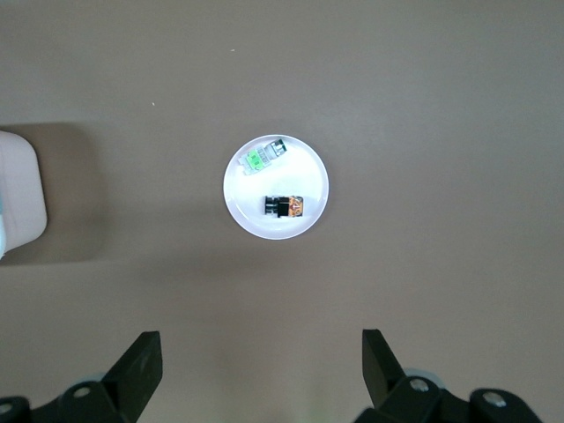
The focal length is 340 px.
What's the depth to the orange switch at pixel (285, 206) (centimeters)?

59.5 cm

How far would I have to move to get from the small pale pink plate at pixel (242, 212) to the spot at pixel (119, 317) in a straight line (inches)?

12.7 in

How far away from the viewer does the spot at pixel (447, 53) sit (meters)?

0.576 m

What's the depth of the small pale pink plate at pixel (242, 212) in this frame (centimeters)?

61.8 cm

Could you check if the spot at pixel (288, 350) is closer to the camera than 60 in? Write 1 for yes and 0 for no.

1

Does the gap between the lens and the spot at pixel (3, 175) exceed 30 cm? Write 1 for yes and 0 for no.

1

